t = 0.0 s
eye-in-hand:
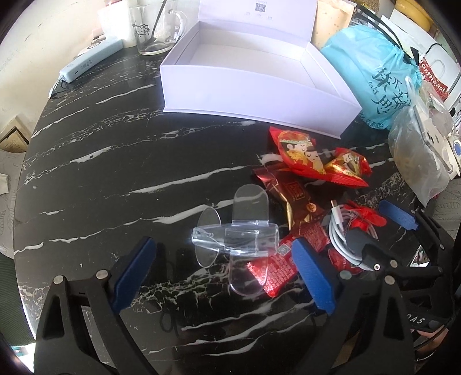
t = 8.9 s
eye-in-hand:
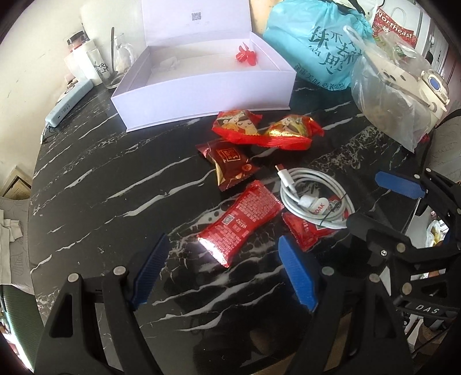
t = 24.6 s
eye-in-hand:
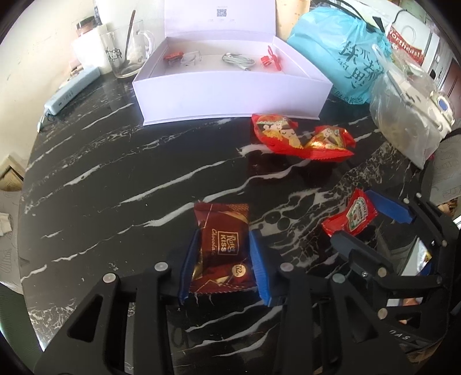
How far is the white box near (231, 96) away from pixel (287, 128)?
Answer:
69 mm
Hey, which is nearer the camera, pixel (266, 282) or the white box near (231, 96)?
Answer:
Pixel (266, 282)
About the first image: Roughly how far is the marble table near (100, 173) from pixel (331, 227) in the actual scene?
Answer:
223 mm
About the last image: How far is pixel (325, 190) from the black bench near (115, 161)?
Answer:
215 mm
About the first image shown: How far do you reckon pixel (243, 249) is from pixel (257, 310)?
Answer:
55 mm
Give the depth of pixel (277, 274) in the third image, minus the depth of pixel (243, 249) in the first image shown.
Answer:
-42 mm
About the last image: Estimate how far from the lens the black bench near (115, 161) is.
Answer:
162 mm
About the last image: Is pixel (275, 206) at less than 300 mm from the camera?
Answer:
Yes
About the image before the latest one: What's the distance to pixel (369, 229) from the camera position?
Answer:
88 mm
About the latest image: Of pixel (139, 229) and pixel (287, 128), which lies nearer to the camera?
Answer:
Pixel (139, 229)
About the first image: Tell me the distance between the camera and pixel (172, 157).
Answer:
156 mm
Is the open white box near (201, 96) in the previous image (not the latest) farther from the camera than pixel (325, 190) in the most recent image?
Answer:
Yes
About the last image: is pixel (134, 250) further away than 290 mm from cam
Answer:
No
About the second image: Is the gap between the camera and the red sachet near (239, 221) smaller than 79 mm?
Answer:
No
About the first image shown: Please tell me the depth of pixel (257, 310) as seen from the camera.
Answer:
110 mm
